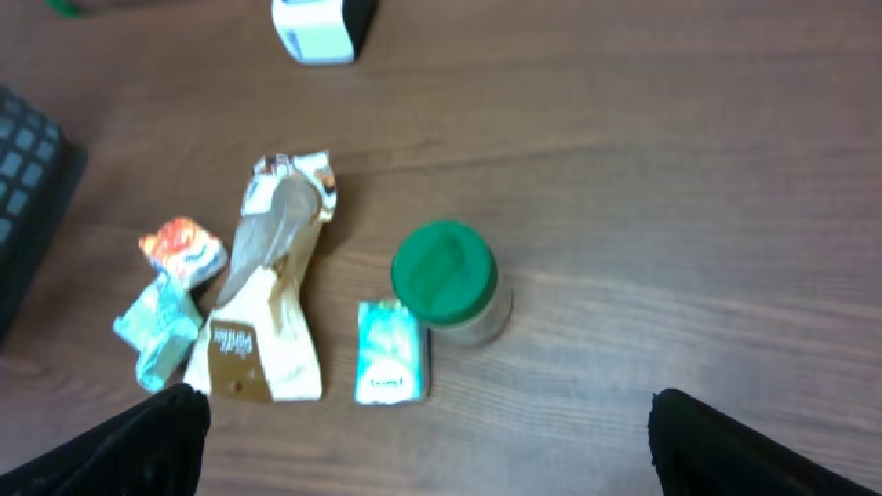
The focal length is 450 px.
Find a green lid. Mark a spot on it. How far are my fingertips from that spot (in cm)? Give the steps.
Where the fingertips would meet: at (436, 410), depth ≈ 9.5 cm
Green lid: at (443, 263), depth ≈ 27.9 cm
Forward = object depth - fingertip depth = 27.9 - 9.5 = 18.4 cm
Right of the fingertips ≈ 0.4 cm
Down from the fingertips ≈ -2.4 cm
Straight-line distance = sqrt(forward^2 + right^2 + down^2) = sqrt(18.4^2 + 0.4^2 + (-2.4)^2) = 18.6 cm
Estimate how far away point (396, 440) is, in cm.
32.9
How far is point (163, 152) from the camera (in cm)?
54.8
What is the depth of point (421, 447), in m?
0.321
